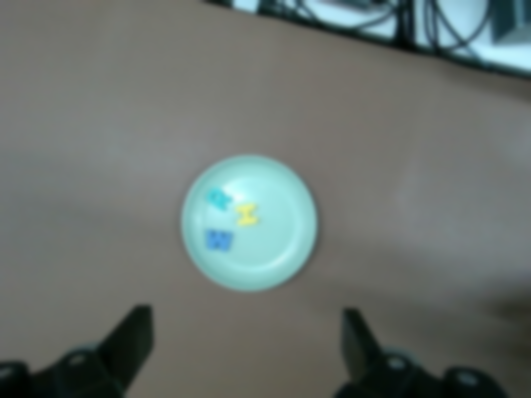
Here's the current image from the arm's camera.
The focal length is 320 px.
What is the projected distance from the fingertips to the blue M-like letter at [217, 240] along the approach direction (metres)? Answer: 0.33m from the fingertips.
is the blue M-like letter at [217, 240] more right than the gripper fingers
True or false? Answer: False.
